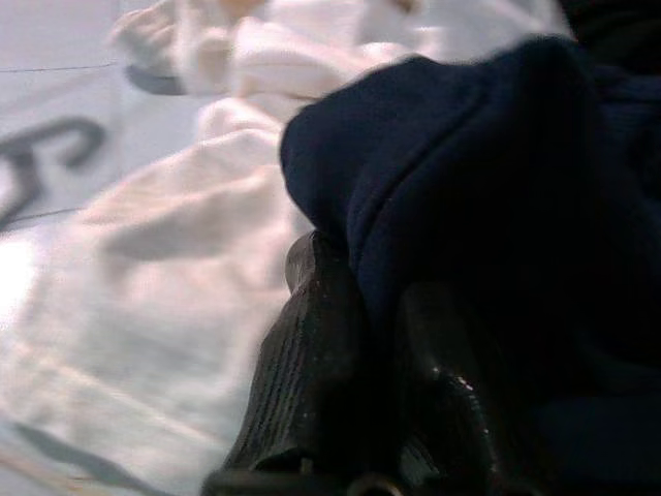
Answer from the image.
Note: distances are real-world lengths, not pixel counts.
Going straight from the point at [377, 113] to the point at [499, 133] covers 2.2 centimetres.
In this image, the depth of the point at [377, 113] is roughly 7.9 centimetres.
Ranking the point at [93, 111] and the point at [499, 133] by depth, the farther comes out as the point at [93, 111].
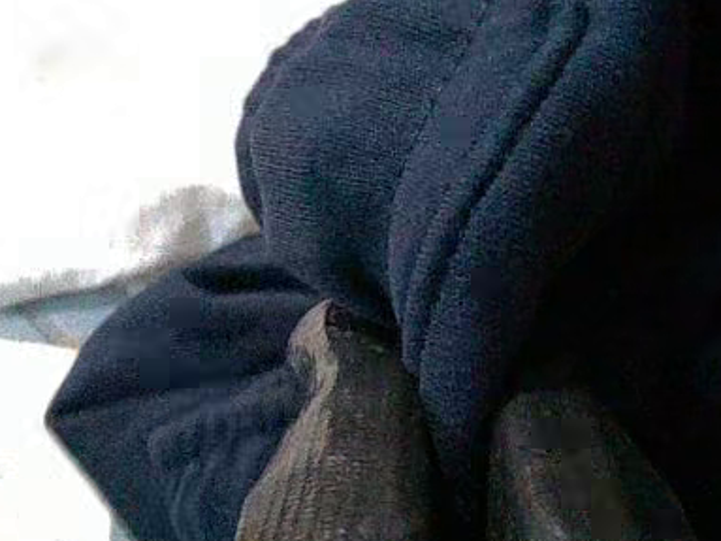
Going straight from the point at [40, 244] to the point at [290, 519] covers 12.1 centimetres.
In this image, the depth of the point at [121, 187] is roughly 16.2 centimetres.
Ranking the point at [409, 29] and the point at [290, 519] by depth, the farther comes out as the point at [409, 29].
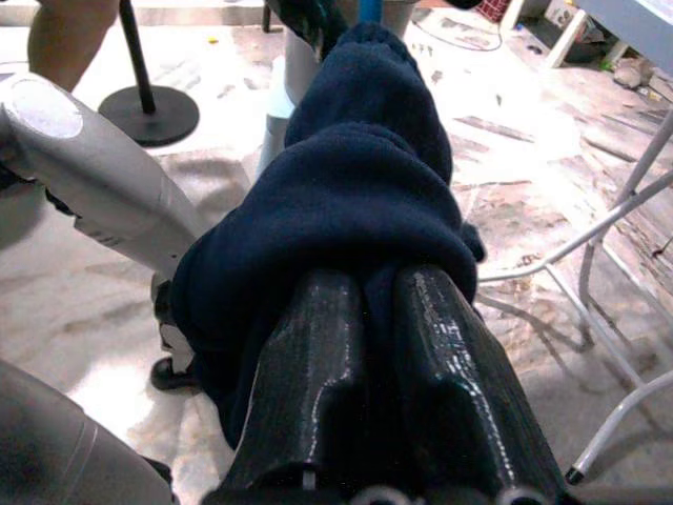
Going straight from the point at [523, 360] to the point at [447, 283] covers 107.3 centimetres.
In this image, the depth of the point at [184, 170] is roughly 124.5 centimetres.
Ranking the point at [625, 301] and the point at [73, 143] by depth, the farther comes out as the point at [625, 301].
